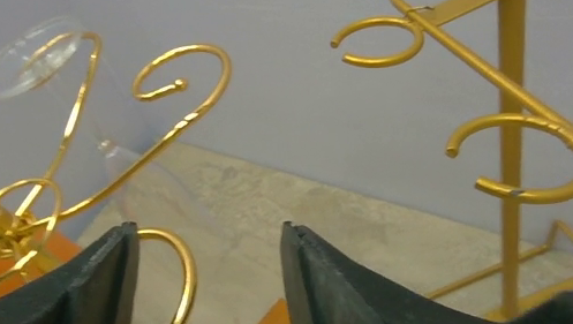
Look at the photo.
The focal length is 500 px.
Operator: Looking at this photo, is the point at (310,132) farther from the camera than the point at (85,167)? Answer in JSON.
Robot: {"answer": false}
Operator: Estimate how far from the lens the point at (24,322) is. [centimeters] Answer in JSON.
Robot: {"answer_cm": 6.8}
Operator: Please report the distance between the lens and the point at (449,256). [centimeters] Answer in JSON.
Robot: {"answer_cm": 50.3}
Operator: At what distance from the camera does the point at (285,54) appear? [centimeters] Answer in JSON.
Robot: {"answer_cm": 47.8}
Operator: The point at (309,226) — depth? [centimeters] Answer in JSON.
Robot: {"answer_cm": 56.9}
